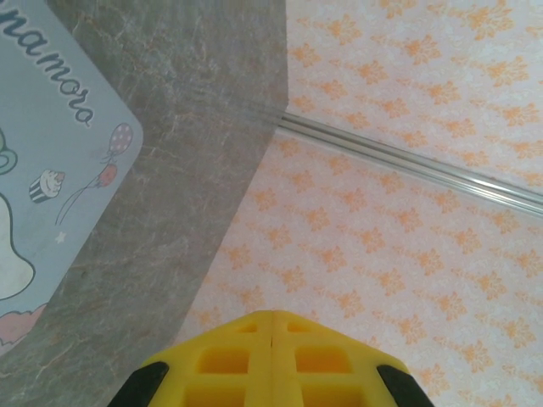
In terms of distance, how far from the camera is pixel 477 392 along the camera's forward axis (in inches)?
23.54

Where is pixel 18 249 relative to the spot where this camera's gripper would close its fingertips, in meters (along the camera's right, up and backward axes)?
(-0.103, 0.016, -0.042)

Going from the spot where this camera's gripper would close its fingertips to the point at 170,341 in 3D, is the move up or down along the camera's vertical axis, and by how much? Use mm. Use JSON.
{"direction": "down", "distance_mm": 208}

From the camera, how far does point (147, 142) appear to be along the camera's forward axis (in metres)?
0.317

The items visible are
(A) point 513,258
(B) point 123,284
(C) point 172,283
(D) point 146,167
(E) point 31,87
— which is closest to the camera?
(E) point 31,87

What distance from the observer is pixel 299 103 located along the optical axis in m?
0.750

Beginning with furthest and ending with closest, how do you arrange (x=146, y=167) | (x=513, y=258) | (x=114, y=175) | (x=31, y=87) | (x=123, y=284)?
(x=513, y=258)
(x=123, y=284)
(x=146, y=167)
(x=114, y=175)
(x=31, y=87)

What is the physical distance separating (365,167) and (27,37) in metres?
0.724

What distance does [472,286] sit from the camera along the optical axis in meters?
0.661

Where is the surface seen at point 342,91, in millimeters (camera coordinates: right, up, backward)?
(149, 223, -662)

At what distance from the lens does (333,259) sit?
69.8 cm

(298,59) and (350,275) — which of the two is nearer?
(298,59)

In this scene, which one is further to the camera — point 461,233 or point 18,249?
point 461,233

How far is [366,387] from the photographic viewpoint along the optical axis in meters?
0.057

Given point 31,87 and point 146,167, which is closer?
point 31,87

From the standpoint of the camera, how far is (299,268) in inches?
27.43

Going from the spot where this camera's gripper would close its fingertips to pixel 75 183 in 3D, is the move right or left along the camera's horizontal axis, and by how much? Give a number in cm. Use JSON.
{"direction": "left", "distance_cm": 8.9}

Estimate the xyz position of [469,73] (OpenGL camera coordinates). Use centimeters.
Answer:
(31.2, 20.2, -51.0)

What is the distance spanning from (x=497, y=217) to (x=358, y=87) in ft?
1.344

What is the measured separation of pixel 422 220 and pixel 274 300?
358 millimetres

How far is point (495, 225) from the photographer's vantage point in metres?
0.698

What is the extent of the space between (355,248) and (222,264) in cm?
28.2

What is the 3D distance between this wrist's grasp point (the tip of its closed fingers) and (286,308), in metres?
0.603

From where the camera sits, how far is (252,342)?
0.073 metres

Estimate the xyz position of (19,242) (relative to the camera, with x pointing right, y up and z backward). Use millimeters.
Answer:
(-101, -15, -135)

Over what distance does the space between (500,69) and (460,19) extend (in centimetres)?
10.3

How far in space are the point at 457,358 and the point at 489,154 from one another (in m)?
0.394
